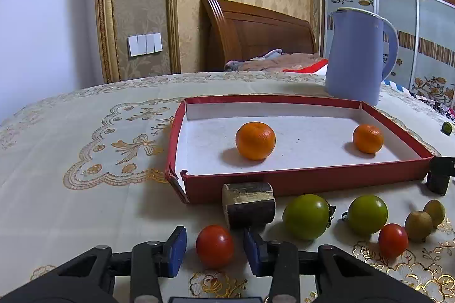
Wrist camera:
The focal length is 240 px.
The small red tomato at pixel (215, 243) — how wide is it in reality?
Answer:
approx. 0.024 metres
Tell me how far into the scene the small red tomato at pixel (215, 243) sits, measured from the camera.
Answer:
approx. 0.140 metres
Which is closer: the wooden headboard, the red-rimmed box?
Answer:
the red-rimmed box
